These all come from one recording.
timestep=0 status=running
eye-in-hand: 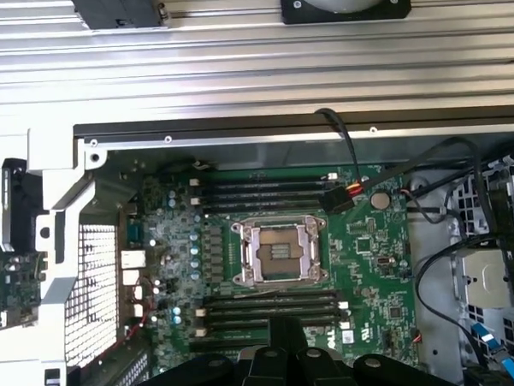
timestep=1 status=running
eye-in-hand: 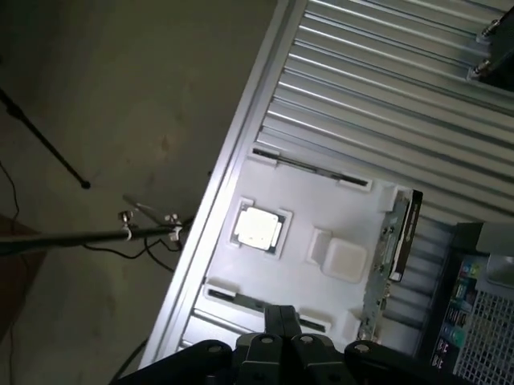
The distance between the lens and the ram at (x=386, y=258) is thirty-one centimetres.
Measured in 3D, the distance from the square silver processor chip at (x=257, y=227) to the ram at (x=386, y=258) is fourteen centimetres.
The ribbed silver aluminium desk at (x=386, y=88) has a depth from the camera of thirty-nine centimetres.
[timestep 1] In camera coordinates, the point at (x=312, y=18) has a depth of forty-one centimetres.
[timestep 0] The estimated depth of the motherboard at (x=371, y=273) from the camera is thirty-six centimetres.
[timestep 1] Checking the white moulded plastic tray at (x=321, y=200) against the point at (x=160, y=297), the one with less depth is the white moulded plastic tray at (x=321, y=200).
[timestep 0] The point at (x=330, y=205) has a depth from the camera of twenty-four centimetres.
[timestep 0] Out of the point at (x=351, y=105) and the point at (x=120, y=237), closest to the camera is the point at (x=120, y=237).
